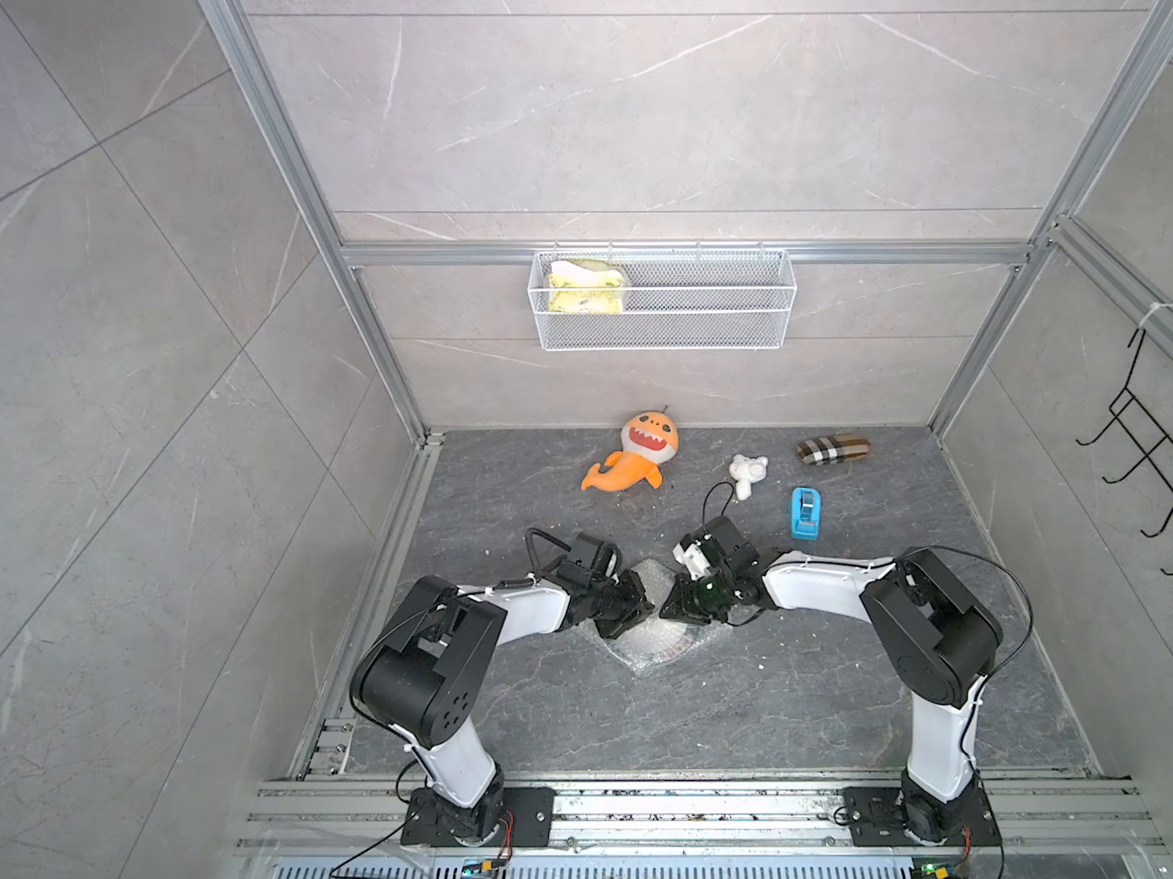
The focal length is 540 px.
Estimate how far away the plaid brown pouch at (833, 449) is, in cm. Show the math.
Physical size ≈ 16.8 cm
Endpoints: (794, 449), (872, 449)
Size in pixels = 872 - 794 = 78 px
Distance from the camera = focal length · physical size / size in pixels = 540 · 16.8 / 78 = 116.3 cm
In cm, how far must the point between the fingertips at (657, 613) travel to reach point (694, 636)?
7.4
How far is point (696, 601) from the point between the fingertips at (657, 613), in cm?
11.0
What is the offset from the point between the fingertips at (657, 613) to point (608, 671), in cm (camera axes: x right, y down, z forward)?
-7.9, 8.4, -4.1
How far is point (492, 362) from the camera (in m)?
1.13
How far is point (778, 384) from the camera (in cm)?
118.0
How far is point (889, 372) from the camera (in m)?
1.15
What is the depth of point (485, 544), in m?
1.04
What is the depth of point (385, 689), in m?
0.48
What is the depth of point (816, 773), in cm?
80.6
